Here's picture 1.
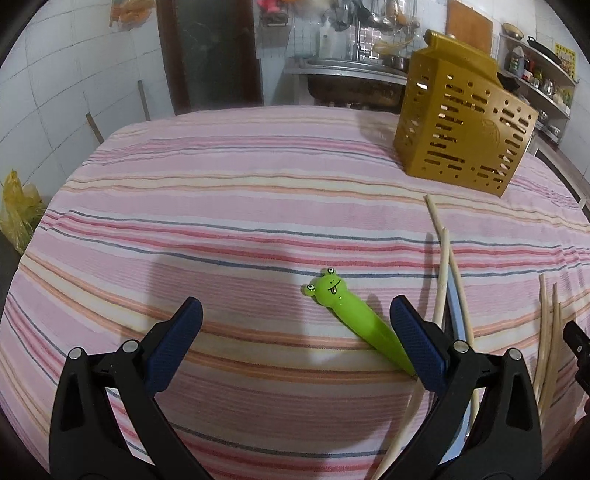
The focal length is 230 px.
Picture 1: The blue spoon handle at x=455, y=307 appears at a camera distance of 11.3 cm.
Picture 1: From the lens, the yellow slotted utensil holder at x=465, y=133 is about 16.2 cm away.
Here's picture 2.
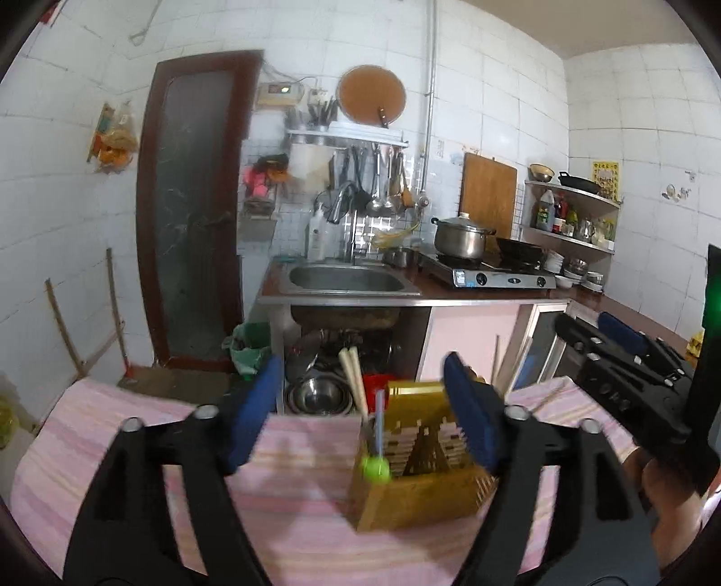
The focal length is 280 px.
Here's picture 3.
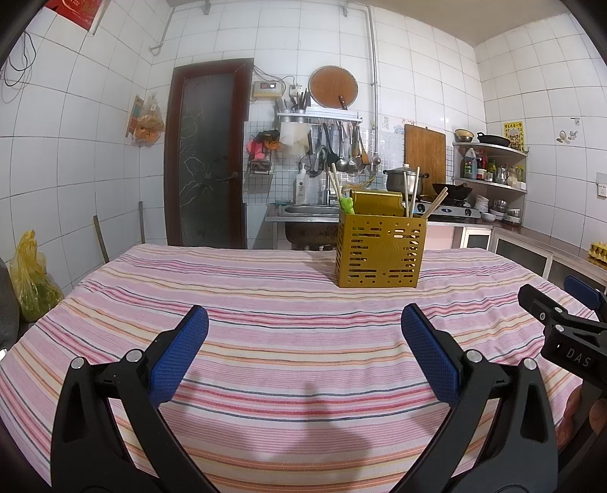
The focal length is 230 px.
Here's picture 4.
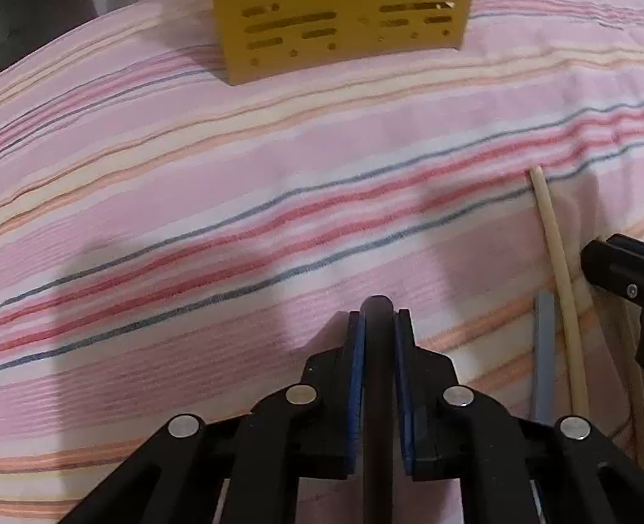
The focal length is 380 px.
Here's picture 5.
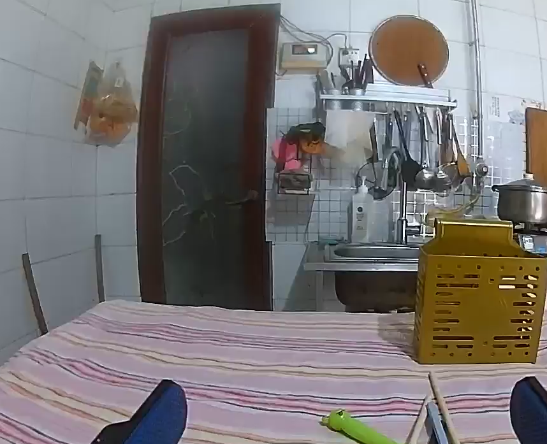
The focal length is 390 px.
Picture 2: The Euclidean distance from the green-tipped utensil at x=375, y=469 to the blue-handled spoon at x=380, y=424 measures 3.9 cm.
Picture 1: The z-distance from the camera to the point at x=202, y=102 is 129.6 cm.
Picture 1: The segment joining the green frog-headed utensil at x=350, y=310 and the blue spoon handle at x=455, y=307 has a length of 7.2 cm.
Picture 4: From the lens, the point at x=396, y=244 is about 13.9 cm away.
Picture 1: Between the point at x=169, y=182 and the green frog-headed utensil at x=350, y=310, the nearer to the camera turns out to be the green frog-headed utensil at x=350, y=310.
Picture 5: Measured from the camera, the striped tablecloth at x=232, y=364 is 42.0 cm away.
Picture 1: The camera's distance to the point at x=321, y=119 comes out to 28.9 cm.
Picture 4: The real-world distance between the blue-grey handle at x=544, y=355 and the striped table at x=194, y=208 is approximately 14.8 cm.
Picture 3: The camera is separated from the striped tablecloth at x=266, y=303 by 33.1 cm.
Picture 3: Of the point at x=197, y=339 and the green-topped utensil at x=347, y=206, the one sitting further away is the green-topped utensil at x=347, y=206.
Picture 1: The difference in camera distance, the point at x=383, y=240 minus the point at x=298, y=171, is -5.2 cm.
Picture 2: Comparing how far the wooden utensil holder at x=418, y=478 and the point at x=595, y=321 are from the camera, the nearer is the wooden utensil holder at x=418, y=478.
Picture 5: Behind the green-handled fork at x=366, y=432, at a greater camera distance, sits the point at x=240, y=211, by 152.2 cm.
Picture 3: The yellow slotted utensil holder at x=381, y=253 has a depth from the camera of 38.6 cm.
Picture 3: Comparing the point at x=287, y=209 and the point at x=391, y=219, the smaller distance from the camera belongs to the point at x=391, y=219.
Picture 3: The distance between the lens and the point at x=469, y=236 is 125.5 cm.
